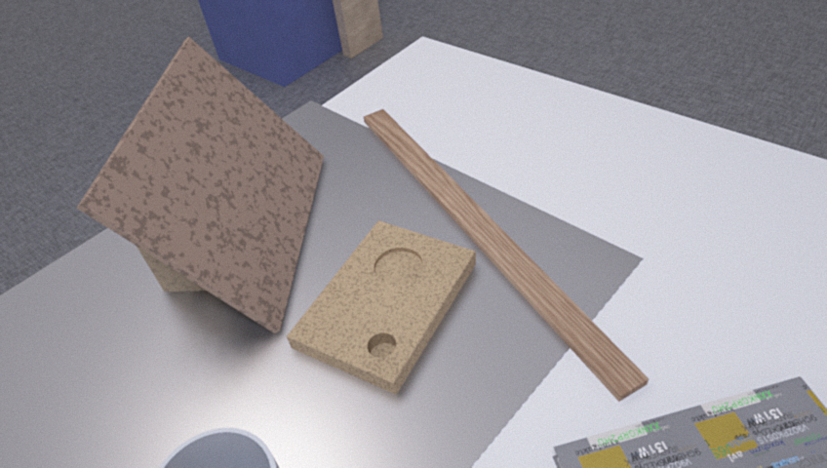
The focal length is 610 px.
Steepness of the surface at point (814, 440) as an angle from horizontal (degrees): 0°
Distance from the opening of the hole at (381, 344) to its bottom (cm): 1 centimeter
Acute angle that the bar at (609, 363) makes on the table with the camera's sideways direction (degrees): 61°
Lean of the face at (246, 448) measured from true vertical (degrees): 0°
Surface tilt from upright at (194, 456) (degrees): 0°
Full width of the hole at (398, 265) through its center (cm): 3 centimeters
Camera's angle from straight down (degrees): 45°
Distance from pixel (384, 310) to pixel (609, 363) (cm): 12 centimeters
